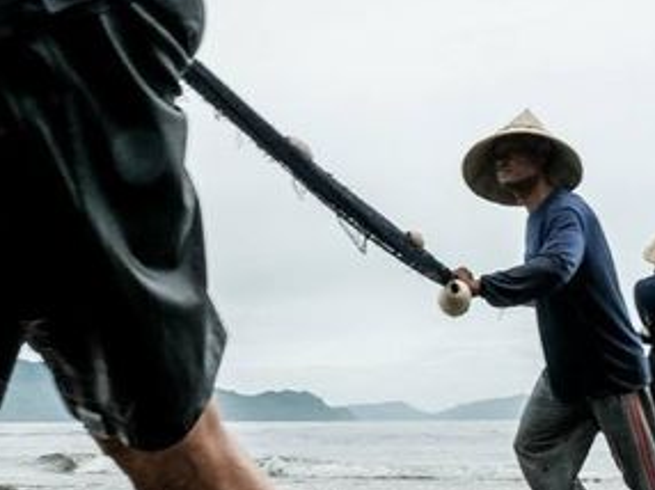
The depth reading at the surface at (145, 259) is 139 centimeters.
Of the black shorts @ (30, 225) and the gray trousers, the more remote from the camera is the gray trousers.
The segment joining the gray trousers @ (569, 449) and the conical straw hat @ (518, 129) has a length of 107 centimeters.
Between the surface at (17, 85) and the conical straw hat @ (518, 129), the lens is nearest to the surface at (17, 85).
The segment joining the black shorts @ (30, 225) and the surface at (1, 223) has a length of 3 centimeters.
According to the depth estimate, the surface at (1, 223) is 134 centimeters from the camera.
